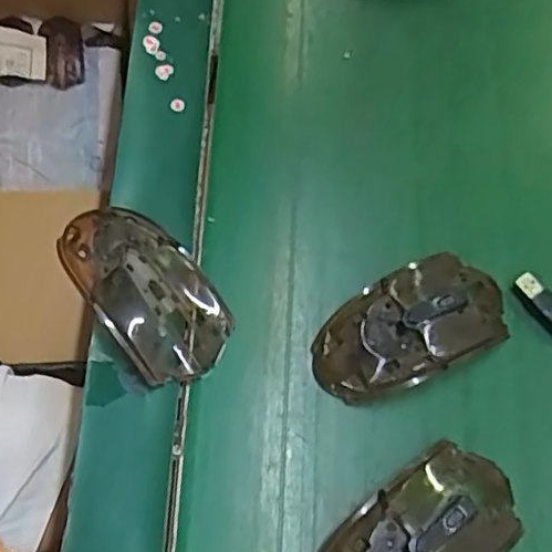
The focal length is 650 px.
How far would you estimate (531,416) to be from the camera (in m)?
0.362

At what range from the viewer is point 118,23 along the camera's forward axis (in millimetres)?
955

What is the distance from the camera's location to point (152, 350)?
330 mm

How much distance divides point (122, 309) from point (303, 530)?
0.145 metres

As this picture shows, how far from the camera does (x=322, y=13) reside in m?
0.461

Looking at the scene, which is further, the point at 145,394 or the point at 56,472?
the point at 56,472

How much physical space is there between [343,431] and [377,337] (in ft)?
0.171

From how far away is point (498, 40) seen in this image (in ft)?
1.560

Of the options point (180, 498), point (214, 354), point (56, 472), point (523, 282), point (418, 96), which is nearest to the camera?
point (180, 498)

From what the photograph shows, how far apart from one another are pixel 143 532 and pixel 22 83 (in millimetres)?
734

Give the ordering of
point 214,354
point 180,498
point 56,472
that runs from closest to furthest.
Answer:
point 180,498
point 214,354
point 56,472

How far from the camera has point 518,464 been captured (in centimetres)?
34.8

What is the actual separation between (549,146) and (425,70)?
91mm

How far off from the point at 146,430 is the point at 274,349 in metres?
0.082

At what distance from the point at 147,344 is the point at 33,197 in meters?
0.396

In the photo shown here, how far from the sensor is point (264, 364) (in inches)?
13.85

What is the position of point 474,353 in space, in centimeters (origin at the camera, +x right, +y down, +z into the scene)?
(10.3, 4.4, 36.1)

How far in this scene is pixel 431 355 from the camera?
34.4 centimetres

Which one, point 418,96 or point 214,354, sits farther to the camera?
point 418,96

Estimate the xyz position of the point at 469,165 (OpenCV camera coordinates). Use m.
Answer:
(0.114, -0.062, 0.432)

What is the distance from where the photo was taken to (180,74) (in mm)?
430

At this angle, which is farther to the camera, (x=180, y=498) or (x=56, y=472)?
(x=56, y=472)

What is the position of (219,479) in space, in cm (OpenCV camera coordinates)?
(-2.9, 10.5, 32.1)
